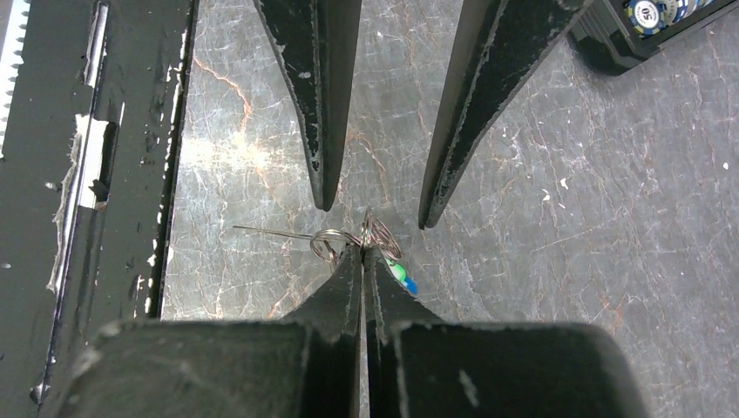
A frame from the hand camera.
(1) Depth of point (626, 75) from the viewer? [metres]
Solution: Maybe 0.397 m.
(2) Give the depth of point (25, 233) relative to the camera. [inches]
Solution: Roughly 10.7 in from the viewpoint.
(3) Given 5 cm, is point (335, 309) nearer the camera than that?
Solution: nope
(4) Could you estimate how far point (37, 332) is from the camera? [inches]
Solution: Close to 10.4 in.
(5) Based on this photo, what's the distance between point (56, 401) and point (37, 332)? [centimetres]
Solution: approx 5.0 cm
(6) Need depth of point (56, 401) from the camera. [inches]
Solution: The depth is 10.3 in.
